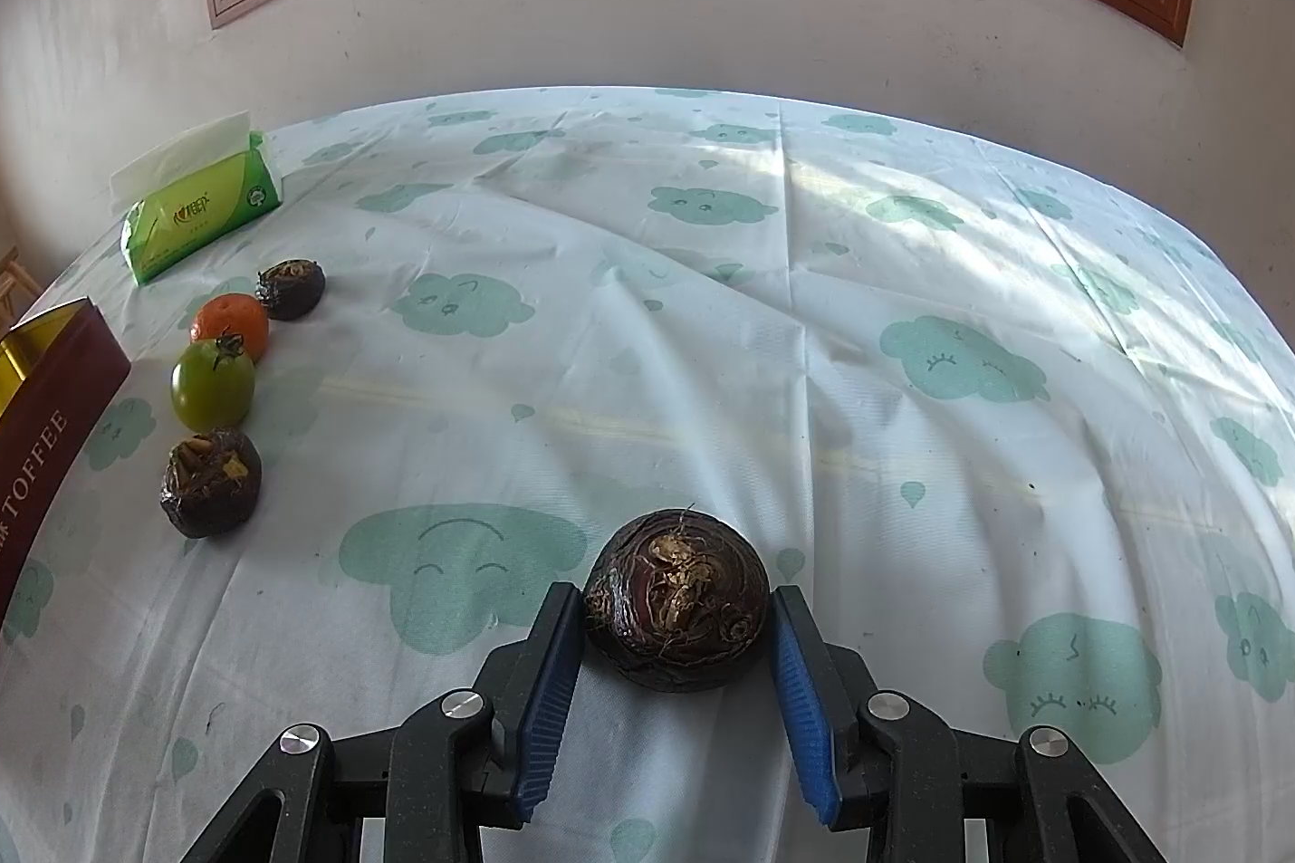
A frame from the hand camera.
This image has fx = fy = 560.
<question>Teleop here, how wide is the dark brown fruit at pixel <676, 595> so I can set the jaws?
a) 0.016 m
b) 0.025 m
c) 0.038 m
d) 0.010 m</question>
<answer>c) 0.038 m</answer>
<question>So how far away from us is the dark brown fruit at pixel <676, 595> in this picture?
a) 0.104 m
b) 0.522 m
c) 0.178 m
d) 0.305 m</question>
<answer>a) 0.104 m</answer>
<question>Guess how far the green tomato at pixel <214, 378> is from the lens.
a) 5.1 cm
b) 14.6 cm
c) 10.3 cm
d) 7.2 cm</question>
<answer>b) 14.6 cm</answer>
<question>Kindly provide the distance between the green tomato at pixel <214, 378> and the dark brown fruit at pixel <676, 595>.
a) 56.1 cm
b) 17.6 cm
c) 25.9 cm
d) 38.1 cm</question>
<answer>b) 17.6 cm</answer>
